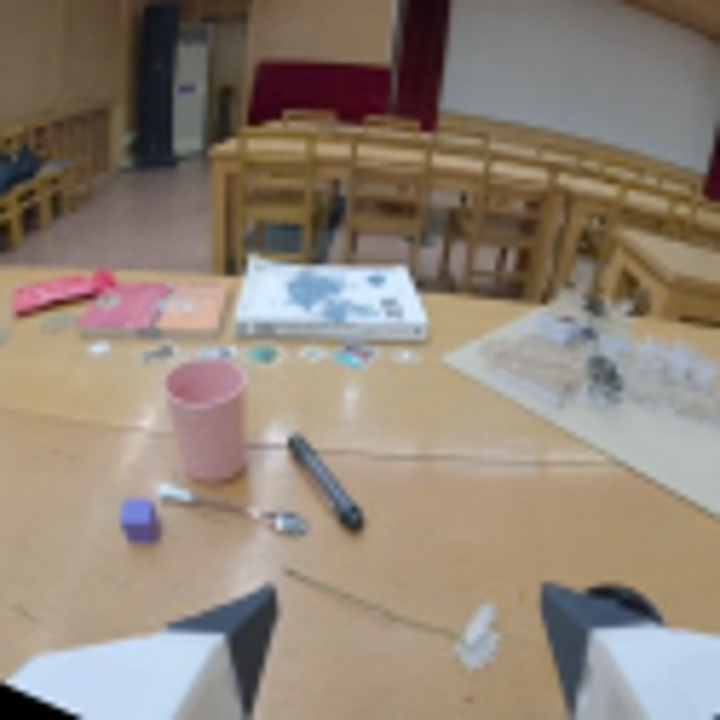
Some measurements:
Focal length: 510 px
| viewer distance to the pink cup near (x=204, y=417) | 429 millimetres |
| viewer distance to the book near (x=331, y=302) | 767 millimetres |
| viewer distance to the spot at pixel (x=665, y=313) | 1342 millimetres |
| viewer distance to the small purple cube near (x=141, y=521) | 392 millimetres |
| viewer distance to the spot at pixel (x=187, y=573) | 386 millimetres |
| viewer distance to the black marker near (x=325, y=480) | 475 millimetres |
